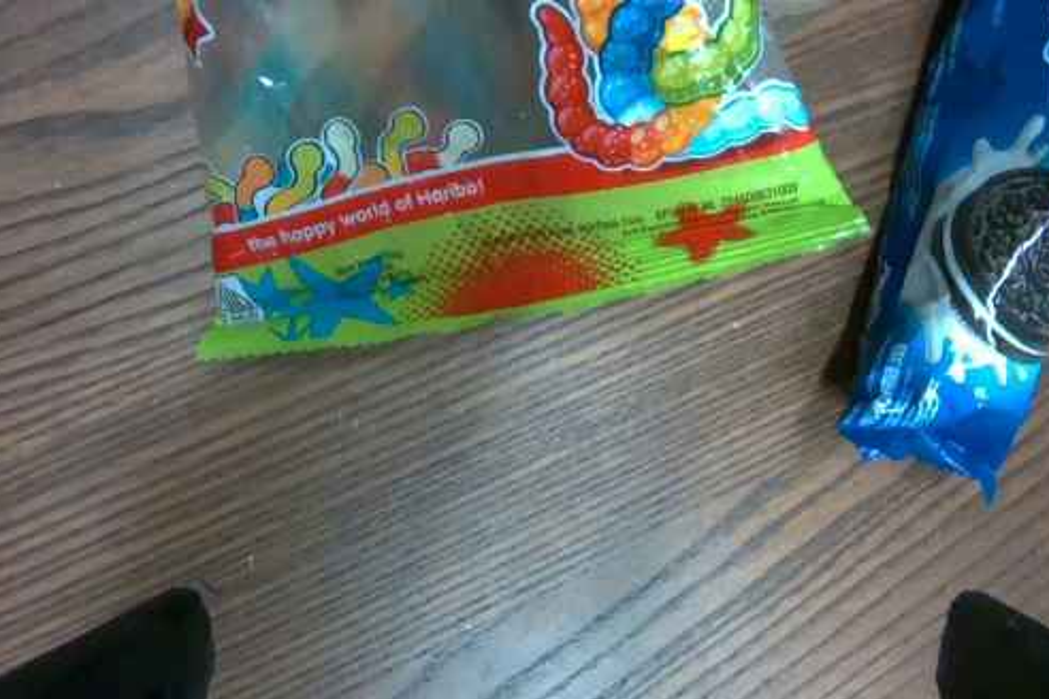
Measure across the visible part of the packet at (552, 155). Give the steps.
Real size ≈ 12.2 cm
Edge pixels: (206, 179), (815, 138)
Size in pixels = √((815 − 206)² + (179 − 138)²) = 610 px
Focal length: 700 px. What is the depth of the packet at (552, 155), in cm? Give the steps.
Distance from the camera = focal length × real size / size in pixels = 700 × 12.2 / 610 = 14.0 cm
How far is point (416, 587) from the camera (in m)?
0.186
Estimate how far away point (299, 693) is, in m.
0.183
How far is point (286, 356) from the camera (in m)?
0.170
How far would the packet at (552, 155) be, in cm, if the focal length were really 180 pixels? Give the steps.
Distance from the camera = focal length × real size / size in pixels = 180 × 12.2 / 610 = 3.6 cm
